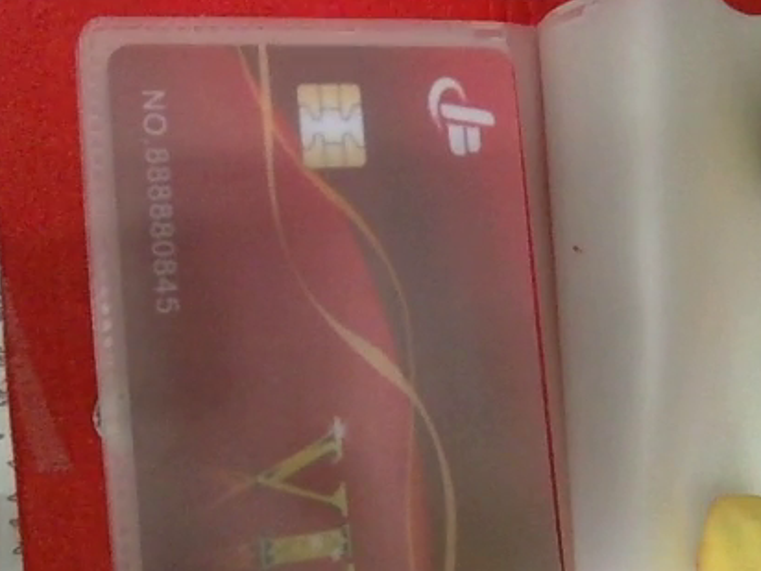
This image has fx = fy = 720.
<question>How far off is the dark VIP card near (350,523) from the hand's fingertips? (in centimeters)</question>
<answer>0.6 cm</answer>
